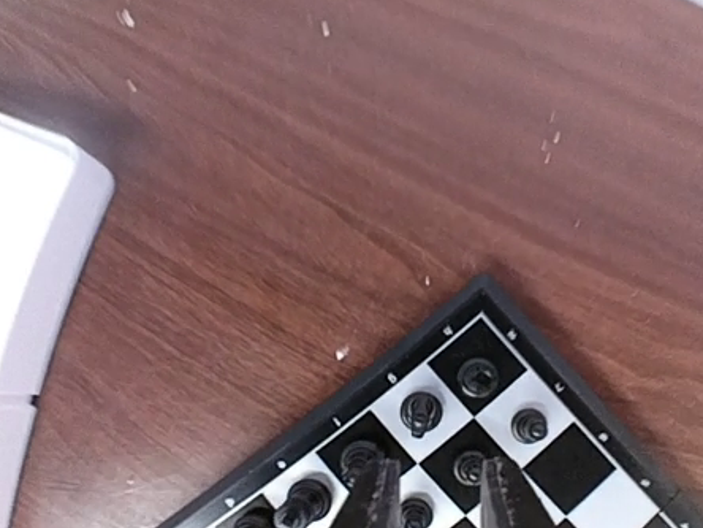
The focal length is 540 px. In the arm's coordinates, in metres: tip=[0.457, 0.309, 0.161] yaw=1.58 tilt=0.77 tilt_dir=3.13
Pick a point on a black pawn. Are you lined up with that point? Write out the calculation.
Black pawn: at (421, 408)
Spot straight below the gripper: (435, 433)
Error right in the picture ≈ -0.006 m
Error up in the picture ≈ 0.011 m
Picture right, in the arm's axes = (cos(yaw), sin(yaw)) = (cos(1.58), sin(1.58)) = (-0.009, 1.000)
Picture up, in the arm's axes = (-sin(yaw), cos(yaw)) = (-1.000, -0.009)
Move = error right * picture right + error up * picture up = -0.006 * (-0.009, 1.000) + 0.011 * (-1.000, -0.009) = (-0.011, -0.006) m
Target = tip + move = (0.457, 0.309) + (-0.011, -0.006) = (0.446, 0.303) m
Distance to move = sqrt((-0.011)^2 + (-0.006)^2) = 0.013 m
Lined up (within 0.02 m)? 0.013 < 0.02, so yes
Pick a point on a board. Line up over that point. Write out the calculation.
Board: at (630, 527)
Spot straight below the gripper: (435, 433)
Error right in the picture ≈ 0.088 m
Error up in the picture ≈ -0.051 m
Picture right, in the arm's axes = (cos(yaw), sin(yaw)) = (cos(1.58), sin(1.58)) = (-0.009, 1.000)
Picture up, in the arm's axes = (-sin(yaw), cos(yaw)) = (-1.000, -0.009)
Move = error right * picture right + error up * picture up = 0.088 * (-0.009, 1.000) + (-0.051) * (-1.000, -0.009) = (0.050, 0.088) m
Target = tip + move = (0.457, 0.309) + (0.050, 0.088) = (0.507, 0.397) m
Distance to move = sqrt(0.050^2 + 0.088^2) = 0.101 m
Lined up already (within 0.02 m)? 0.101 >= 0.02, so no
